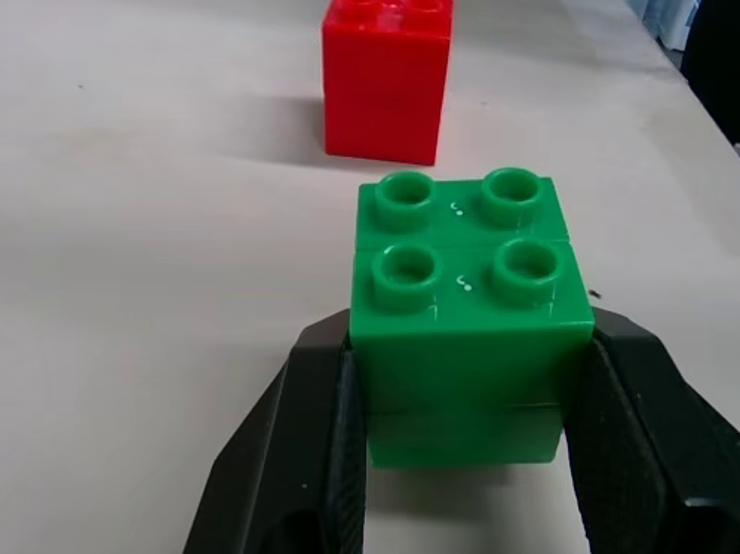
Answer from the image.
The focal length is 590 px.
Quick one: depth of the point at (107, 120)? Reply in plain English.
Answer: Approximately 177 mm.
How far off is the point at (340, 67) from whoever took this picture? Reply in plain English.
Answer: It's about 146 mm away.
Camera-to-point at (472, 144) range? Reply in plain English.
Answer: It's about 174 mm away.
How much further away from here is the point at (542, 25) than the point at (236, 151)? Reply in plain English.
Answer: Roughly 62 mm.
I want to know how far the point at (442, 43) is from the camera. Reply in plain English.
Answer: 139 mm or so.
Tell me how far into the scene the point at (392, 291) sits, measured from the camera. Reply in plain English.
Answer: Estimated at 77 mm.
